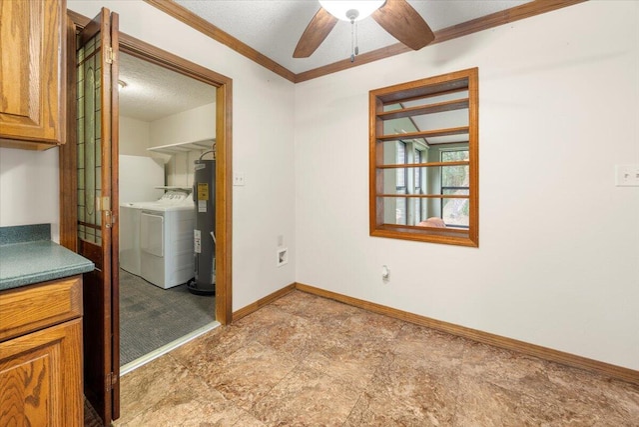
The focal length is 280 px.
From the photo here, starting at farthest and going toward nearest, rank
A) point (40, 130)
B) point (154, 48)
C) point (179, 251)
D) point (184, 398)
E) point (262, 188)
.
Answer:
point (179, 251) > point (262, 188) > point (154, 48) > point (184, 398) > point (40, 130)

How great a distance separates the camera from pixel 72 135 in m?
1.47

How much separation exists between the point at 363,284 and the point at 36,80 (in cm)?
251

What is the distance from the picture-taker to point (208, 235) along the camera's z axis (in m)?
3.02

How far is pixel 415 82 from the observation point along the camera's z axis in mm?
2303

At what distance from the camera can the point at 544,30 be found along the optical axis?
1.85m

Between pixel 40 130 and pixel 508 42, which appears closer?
pixel 40 130

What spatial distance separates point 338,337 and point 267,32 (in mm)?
2436

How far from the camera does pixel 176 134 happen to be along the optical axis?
430cm

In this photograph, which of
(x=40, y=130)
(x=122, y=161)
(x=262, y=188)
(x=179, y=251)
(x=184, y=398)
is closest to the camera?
(x=40, y=130)

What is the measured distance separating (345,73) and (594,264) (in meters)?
2.41

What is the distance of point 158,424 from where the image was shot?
133 cm

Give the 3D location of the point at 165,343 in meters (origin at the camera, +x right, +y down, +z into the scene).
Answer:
(-1.13, 0.95, 2.03)

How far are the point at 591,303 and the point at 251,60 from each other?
312 centimetres

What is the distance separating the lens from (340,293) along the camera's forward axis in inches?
110

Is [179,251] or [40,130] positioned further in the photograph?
[179,251]

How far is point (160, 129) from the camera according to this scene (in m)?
4.59

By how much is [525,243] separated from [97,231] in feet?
8.52

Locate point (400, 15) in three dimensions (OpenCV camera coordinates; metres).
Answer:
(0.44, -1.07, 1.50)

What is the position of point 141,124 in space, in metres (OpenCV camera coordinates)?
(-3.00, -1.50, 4.66)

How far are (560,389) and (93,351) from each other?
2.52 meters

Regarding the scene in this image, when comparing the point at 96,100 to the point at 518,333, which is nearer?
the point at 96,100

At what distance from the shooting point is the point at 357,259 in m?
2.69
